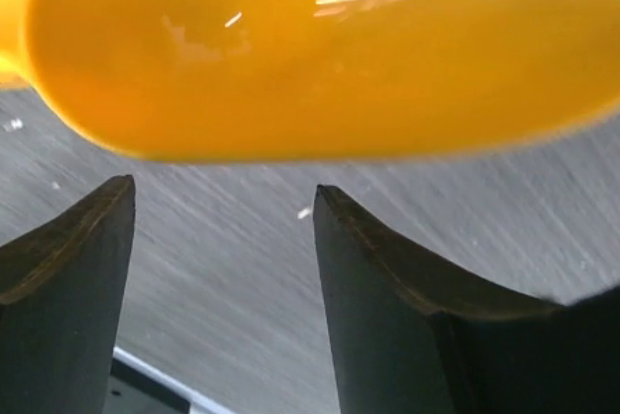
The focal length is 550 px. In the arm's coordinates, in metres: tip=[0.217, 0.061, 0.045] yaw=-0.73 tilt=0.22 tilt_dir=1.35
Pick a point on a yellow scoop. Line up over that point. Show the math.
Yellow scoop: at (427, 0)
Where the gripper would land: (235, 113)
Error right in the picture ≈ 0.047 m
Error up in the picture ≈ 0.051 m
Picture right, in the arm's axes = (cos(yaw), sin(yaw)) = (cos(-0.73), sin(-0.73)) = (0.745, -0.667)
Picture up, in the arm's axes = (-sin(yaw), cos(yaw)) = (0.667, 0.745)
Move = error right × picture right + error up × picture up = 0.047 × (0.745, -0.667) + 0.051 × (0.667, 0.745) = (0.069, 0.007) m
Goal = tip + move = (0.217, 0.061) + (0.069, 0.007) = (0.286, 0.068) m
Distance to move = √(0.069² + 0.007²) = 0.069 m
Lined up to begin with (within 0.02 m)? 0.069 ≥ 0.02, so no
